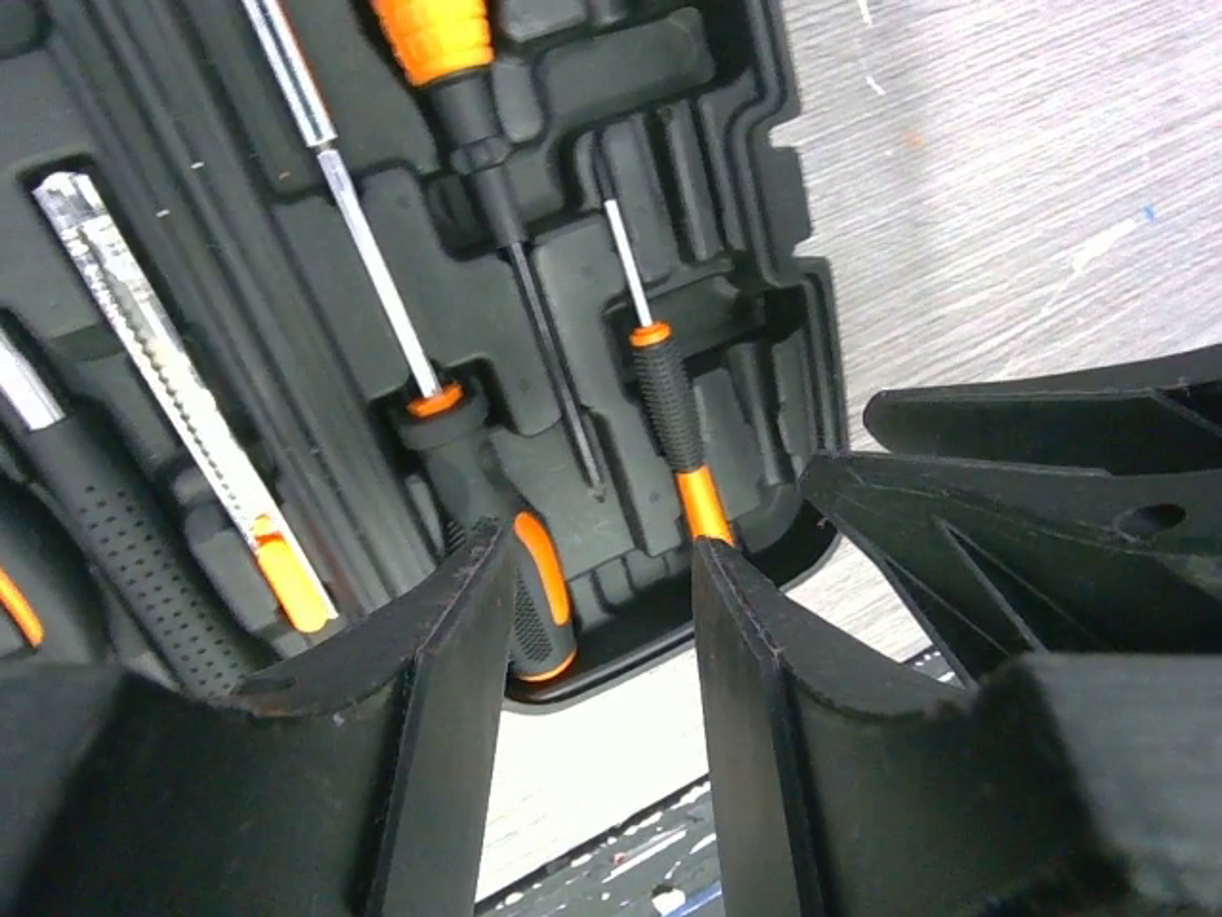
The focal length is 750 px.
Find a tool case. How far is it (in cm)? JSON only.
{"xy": [149, 96], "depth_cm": 15.5}
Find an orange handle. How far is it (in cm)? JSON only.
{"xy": [440, 39], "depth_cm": 17.2}
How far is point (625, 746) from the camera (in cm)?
30.0
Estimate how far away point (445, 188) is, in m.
0.19
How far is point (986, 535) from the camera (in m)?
0.15
